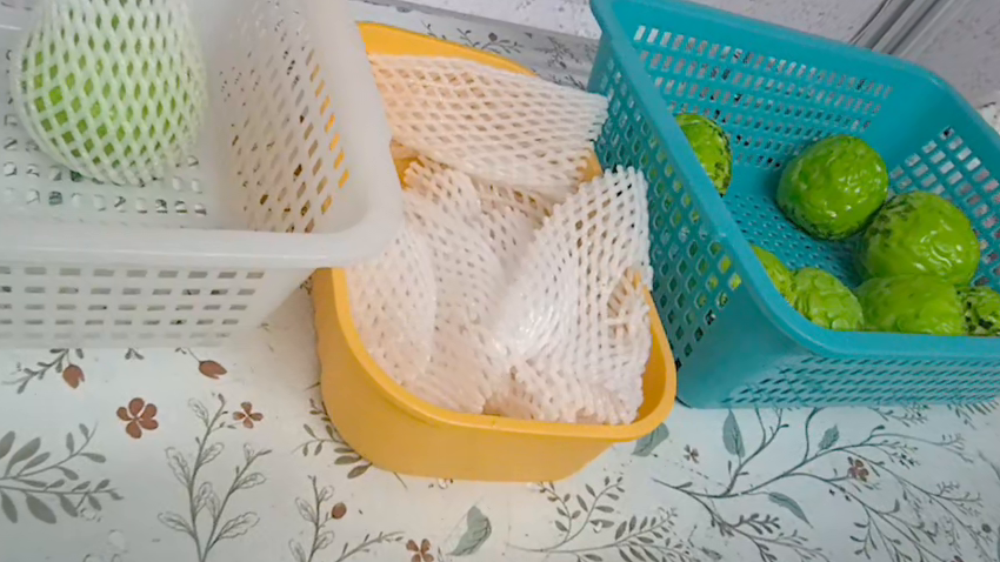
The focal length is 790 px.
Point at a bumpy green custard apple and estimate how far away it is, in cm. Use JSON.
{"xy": [833, 188], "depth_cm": 57.0}
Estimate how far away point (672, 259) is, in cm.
42.7
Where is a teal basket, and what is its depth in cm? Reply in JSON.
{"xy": [786, 86], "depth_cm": 57.1}
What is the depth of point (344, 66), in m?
0.336
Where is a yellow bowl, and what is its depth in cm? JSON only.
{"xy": [418, 439], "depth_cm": 31.3}
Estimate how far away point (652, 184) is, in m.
0.437
